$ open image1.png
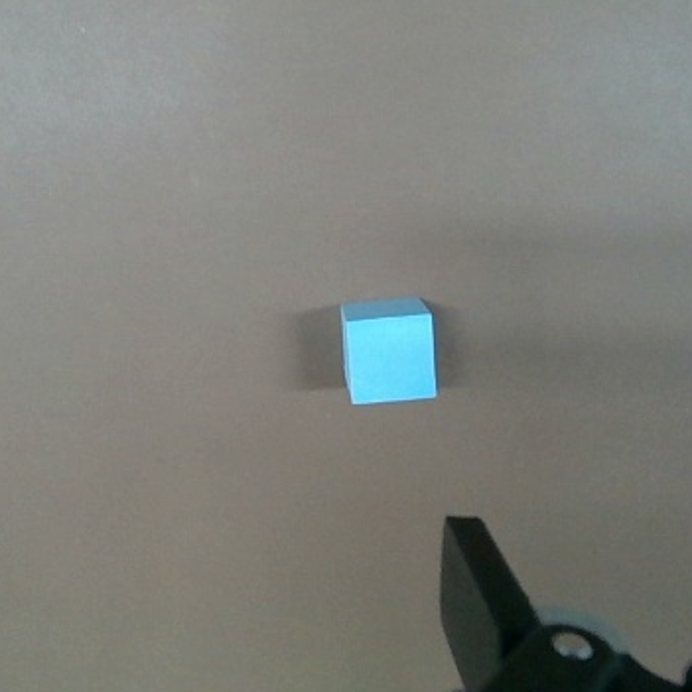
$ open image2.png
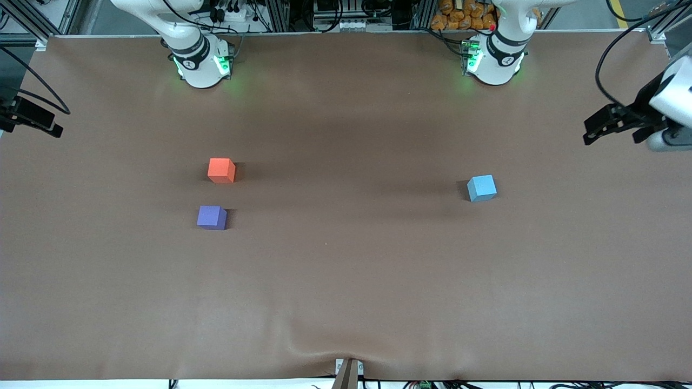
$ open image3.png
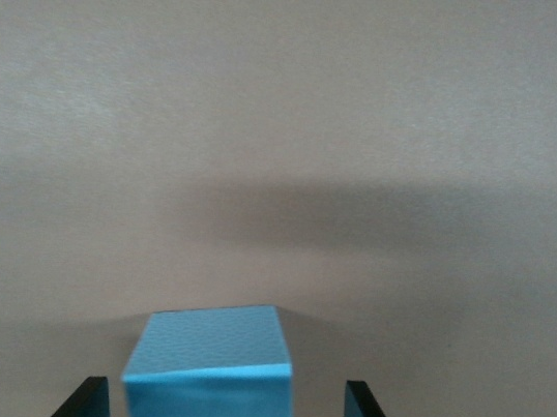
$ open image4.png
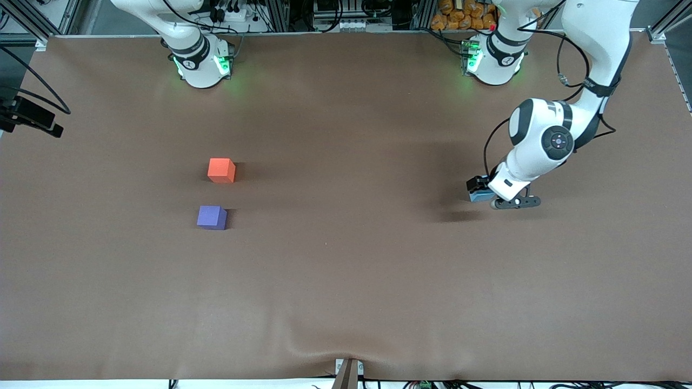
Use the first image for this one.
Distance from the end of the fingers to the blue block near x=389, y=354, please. 39.1 cm
